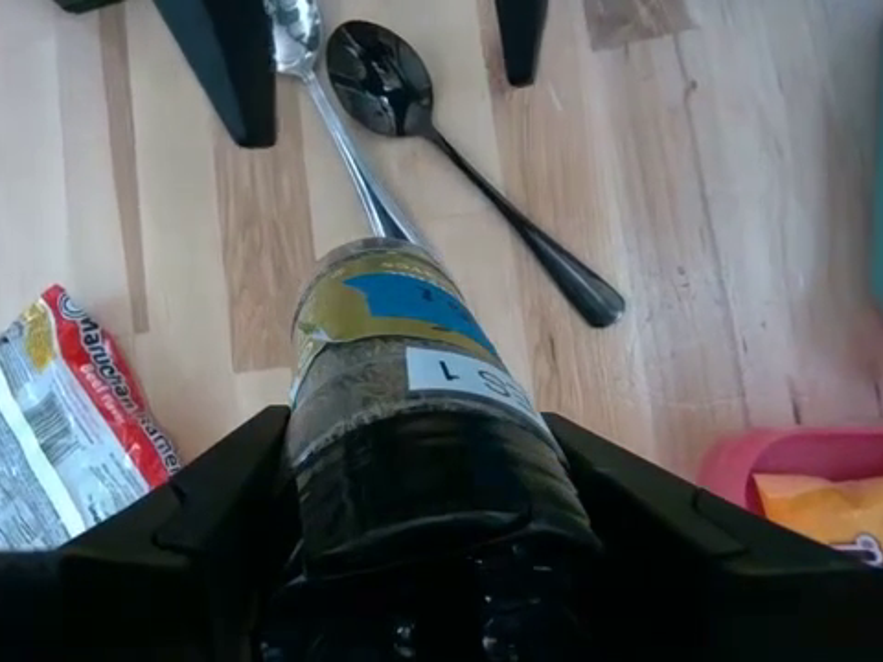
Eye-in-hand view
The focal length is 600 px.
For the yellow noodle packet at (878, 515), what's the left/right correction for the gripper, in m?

right by 0.157 meters

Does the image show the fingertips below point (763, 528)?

no

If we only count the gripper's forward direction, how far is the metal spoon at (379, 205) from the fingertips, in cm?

17.5 centimeters

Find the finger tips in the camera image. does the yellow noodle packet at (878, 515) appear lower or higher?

lower

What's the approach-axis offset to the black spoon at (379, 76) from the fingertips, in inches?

7.1 inches

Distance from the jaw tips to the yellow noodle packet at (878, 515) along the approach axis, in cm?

6.3 centimeters

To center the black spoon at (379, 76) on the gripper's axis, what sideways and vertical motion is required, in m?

left by 0.001 meters / up by 0.069 meters

